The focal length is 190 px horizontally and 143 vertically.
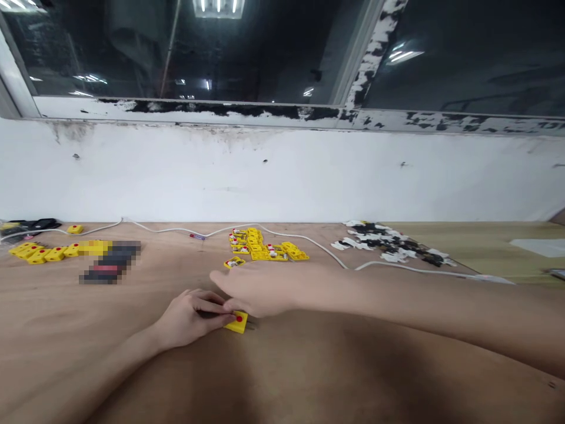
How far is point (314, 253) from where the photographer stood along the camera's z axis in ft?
1.98

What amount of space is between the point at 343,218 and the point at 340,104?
0.52 metres

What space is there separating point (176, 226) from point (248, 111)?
0.54 metres

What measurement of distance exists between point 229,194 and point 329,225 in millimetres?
425

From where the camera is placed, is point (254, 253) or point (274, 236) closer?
point (254, 253)

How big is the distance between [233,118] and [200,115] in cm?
9.5

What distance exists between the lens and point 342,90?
2.073 ft

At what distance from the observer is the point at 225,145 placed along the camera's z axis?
530mm

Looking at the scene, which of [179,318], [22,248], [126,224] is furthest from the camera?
[126,224]

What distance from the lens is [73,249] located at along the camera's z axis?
35.4cm

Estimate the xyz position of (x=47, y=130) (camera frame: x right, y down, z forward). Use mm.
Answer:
(-606, -292, 322)

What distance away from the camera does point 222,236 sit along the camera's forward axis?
57.1 centimetres

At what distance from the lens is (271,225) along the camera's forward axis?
0.72 meters

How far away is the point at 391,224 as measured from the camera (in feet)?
3.25

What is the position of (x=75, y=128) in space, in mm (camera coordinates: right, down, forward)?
(-534, -300, 348)

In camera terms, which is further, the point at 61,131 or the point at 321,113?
the point at 321,113

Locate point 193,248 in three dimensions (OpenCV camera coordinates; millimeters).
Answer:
(-252, 142, 493)

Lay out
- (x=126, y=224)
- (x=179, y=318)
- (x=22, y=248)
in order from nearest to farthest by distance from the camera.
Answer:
(x=179, y=318) → (x=22, y=248) → (x=126, y=224)

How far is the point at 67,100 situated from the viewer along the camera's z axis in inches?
13.22

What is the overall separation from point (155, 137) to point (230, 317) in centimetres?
59.1

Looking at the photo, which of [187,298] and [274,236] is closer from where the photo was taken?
[187,298]

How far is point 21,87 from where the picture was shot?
0.914 ft

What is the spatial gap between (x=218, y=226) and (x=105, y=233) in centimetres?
39.4
